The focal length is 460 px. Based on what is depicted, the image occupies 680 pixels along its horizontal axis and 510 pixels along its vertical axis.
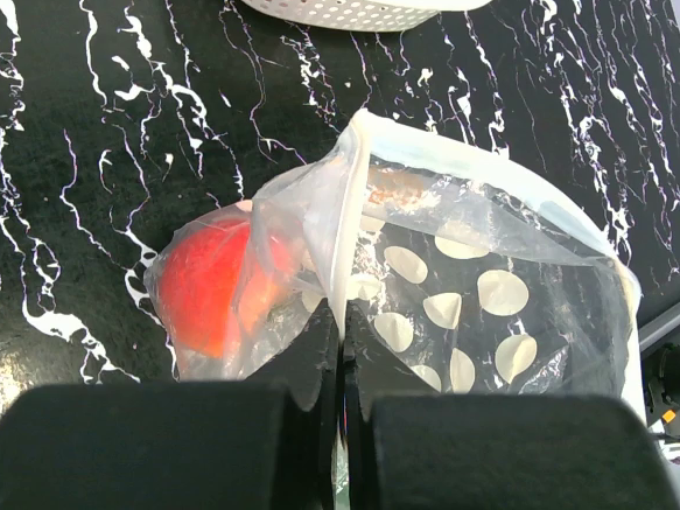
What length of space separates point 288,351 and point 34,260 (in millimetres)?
234

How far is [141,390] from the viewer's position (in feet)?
0.12

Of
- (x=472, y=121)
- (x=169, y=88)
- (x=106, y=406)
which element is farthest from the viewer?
(x=472, y=121)

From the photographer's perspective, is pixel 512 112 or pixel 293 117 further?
pixel 512 112

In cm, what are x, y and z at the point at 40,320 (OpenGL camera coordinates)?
(-17.3, -3.8, -26.4)

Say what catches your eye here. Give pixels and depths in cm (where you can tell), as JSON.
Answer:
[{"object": "bag", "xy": [489, 284]}, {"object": "red fruit", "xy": [203, 284], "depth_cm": 23.5}]

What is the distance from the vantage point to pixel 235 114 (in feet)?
1.07

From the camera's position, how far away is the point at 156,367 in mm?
288

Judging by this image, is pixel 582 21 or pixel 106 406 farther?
pixel 582 21

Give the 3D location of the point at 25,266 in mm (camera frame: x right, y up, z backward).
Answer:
(-181, -7, -263)

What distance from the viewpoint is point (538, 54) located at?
47.3 cm

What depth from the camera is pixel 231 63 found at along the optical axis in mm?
328

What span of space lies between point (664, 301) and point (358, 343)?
570 mm

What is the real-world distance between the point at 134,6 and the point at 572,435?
359 mm

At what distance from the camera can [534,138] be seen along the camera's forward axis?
0.46 meters

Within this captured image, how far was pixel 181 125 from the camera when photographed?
0.31m

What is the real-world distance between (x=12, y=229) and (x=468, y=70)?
0.39 m

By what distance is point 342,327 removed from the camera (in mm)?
124
